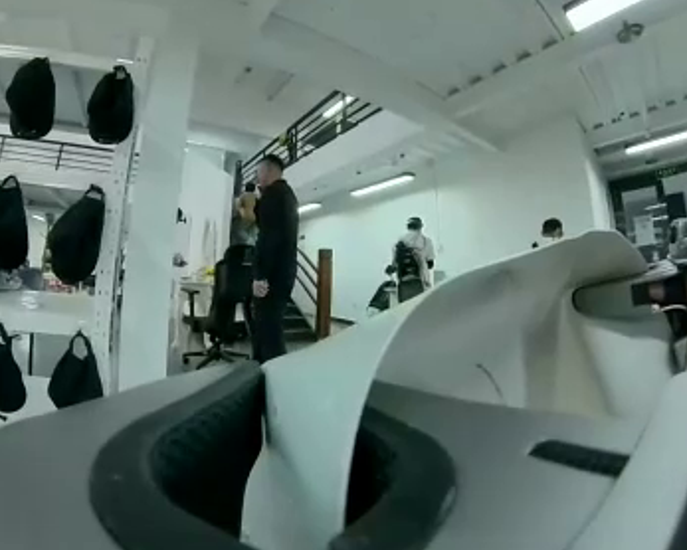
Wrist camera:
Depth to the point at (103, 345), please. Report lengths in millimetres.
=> 666mm
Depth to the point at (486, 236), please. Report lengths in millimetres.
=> 3683mm
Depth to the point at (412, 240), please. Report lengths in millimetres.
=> 3525mm
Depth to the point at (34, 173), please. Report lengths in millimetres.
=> 499mm
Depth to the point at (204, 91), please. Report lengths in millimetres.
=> 5177mm
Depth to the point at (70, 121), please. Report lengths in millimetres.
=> 859mm
